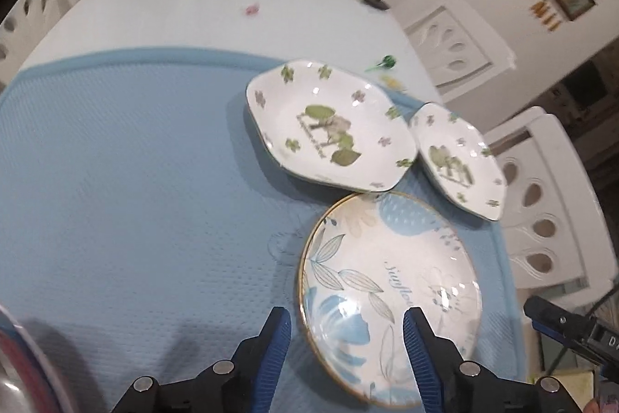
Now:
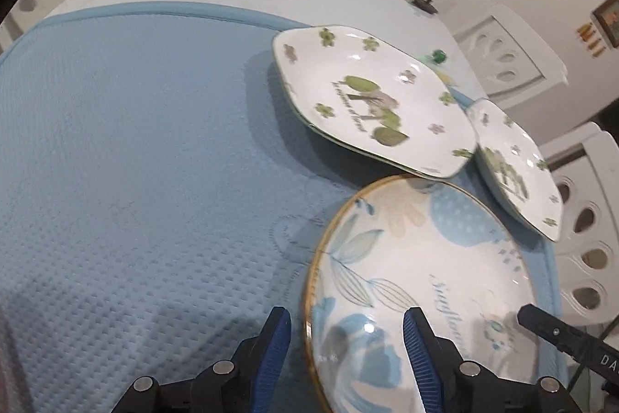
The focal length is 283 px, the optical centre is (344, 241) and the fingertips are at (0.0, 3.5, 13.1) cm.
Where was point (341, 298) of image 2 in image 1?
[320, 287]
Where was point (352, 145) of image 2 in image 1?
[316, 179]
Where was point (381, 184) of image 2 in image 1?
[340, 203]
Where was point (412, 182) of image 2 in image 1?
[363, 196]
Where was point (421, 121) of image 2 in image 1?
[370, 137]
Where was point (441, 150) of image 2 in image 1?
[387, 162]
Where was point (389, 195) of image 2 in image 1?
[347, 208]
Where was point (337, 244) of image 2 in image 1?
[313, 251]
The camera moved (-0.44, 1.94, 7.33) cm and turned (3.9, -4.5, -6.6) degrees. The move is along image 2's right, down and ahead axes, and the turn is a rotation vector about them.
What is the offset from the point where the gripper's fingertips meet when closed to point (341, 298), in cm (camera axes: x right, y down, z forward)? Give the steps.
Same point in image 1: (320, 287)
Lens distortion: small
Corrected for the turn = (320, 287) rotated by (-3.9, 4.5, 6.6) degrees = (336, 305)
Parallax in y = 305 − 298 = 7 px, too small to triangulate
Estimated depth ≈ 15.3 cm
Right of the camera = (x − centre x) × depth ÷ focal length = (341 − 344) × 15.3 ÷ 283 = -0.2 cm
Down from the camera = (y − centre y) × depth ÷ focal length = (298 − 241) × 15.3 ÷ 283 = 3.1 cm
Offset = (right, down, depth) − fingertips = (-0.2, 3.1, 15.3) − (0.0, 3.5, 13.1) = (-0.2, -0.4, 2.2) cm
Would closing now pinch that exact spot? no
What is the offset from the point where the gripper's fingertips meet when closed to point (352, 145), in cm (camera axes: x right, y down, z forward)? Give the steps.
Same point in image 1: (316, 179)
Lens distortion: small
Corrected for the turn = (316, 179) rotated by (-3.9, 4.5, 6.6) degrees = (345, 198)
Parallax in y = 198 − 145 = 53 px
Pixels from centre = 198 − 241 = -43 px
Depth = (focal length × move down − pixels from centre × move ahead) ÷ parallax = (283 × 1.94 − (-43) × 7.33) ÷ 53 = (549.02 − (-315.19)) ÷ 53 = 864.21 ÷ 53 = 16.3 cm
Right of the camera ≈ 0.5 cm
Down from the camera ≈ -5.7 cm
Offset = (right, down, depth) − fingertips = (0.5, -5.7, 16.3) − (0.0, 3.5, 13.1) = (0.5, -9.2, 3.2) cm
Would closing now pinch that exact spot? no
